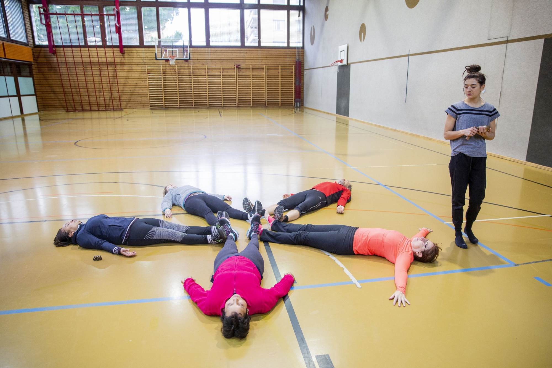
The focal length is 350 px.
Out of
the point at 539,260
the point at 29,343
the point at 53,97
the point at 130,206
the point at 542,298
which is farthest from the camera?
the point at 53,97

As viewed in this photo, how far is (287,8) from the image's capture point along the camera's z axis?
19.1 meters

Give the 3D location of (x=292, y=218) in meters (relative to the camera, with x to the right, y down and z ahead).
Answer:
(0.18, 0.38, 3.92)

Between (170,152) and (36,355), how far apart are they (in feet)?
19.1

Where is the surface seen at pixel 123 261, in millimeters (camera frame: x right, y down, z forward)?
(-1328, 676, 3084)

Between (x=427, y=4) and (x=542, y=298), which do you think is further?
(x=427, y=4)

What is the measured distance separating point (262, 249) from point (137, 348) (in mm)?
1471

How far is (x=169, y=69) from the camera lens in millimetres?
18891

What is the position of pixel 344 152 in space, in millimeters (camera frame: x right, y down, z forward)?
(1465, -669, 7551)

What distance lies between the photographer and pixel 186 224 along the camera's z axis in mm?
3939

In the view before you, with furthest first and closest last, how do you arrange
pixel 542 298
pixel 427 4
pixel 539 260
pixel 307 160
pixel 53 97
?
pixel 53 97
pixel 427 4
pixel 307 160
pixel 539 260
pixel 542 298

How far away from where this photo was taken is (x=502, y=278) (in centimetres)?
278

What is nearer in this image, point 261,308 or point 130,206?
point 261,308

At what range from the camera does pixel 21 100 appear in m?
15.9

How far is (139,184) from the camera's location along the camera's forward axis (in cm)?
526

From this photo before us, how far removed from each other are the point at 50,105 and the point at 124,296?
19.5 metres

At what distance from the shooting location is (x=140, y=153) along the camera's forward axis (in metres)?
7.40

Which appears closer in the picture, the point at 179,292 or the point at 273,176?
the point at 179,292

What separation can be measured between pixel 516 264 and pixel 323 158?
430 cm

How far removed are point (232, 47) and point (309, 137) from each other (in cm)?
1174

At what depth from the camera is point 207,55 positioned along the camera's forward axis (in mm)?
19031

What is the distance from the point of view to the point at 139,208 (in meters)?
4.28

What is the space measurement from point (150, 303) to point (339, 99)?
44.9 ft
